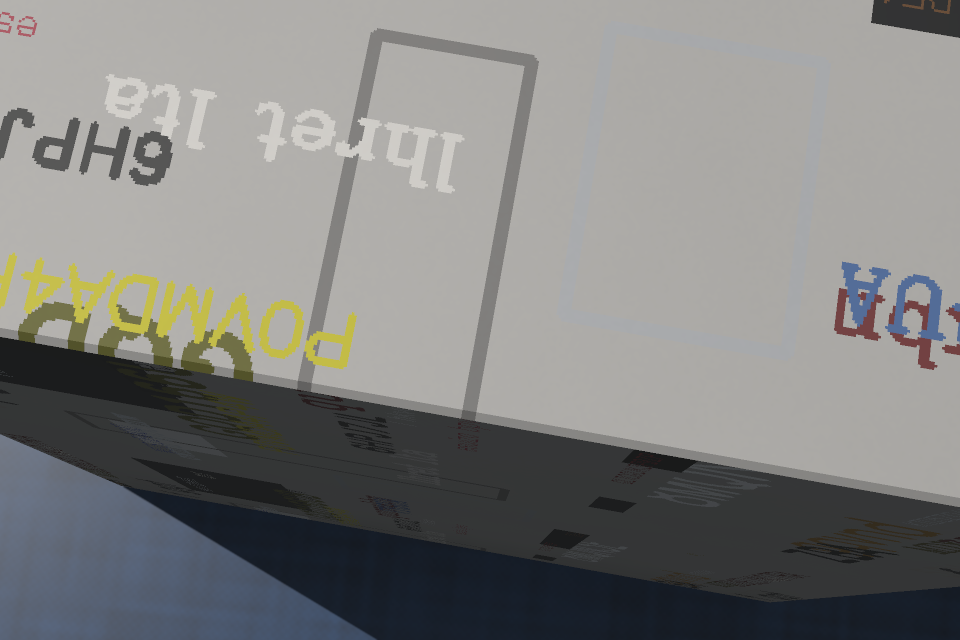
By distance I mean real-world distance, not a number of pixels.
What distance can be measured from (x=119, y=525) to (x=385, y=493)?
141 mm

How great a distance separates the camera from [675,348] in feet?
0.46

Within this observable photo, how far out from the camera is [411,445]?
0.17 m

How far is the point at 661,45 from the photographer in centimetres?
14.8

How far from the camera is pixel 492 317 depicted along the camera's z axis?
0.462 ft

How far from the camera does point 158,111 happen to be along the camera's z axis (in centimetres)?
14.5

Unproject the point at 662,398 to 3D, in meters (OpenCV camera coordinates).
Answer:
(0.019, 0.008, 0.139)

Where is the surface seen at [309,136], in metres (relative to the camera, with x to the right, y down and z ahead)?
(-0.018, -0.020, 0.145)

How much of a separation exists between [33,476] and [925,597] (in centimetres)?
23.6

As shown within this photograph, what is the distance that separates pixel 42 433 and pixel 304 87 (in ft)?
0.40

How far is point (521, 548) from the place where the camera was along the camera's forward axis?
319 millimetres

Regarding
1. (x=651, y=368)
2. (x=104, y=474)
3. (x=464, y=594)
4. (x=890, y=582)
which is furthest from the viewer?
(x=464, y=594)

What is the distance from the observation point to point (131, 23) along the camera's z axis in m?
0.15

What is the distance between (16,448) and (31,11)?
0.23 metres

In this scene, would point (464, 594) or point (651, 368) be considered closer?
point (651, 368)

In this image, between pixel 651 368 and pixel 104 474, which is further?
pixel 104 474

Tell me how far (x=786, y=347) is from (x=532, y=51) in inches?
1.64

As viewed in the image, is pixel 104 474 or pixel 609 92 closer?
pixel 609 92

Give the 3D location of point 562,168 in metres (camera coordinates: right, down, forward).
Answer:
(0.009, -0.016, 0.144)

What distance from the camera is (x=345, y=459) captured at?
0.20 metres

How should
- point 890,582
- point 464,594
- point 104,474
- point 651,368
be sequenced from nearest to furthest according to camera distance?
point 651,368 < point 890,582 < point 104,474 < point 464,594

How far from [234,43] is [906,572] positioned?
0.13 meters

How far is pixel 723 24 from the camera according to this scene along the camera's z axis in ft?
0.49
